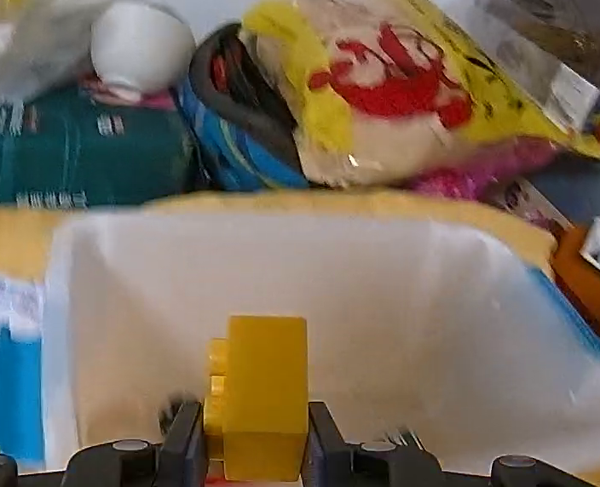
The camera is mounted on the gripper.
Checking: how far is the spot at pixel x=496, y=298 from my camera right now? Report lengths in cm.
approx. 36.8 cm

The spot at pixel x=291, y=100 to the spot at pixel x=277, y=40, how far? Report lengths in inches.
approx. 3.3 in

